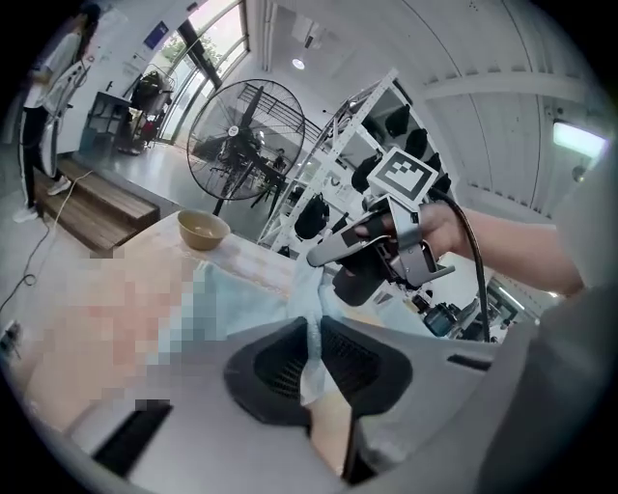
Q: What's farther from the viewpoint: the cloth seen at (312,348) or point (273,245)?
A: point (273,245)
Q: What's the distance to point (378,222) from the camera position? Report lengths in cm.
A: 15.5 centimetres
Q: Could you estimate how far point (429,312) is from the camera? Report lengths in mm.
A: 1107 millimetres
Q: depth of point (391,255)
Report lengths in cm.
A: 17.6 centimetres
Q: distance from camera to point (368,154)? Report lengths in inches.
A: 33.8 inches
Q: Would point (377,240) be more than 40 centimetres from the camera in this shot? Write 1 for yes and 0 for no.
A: 0
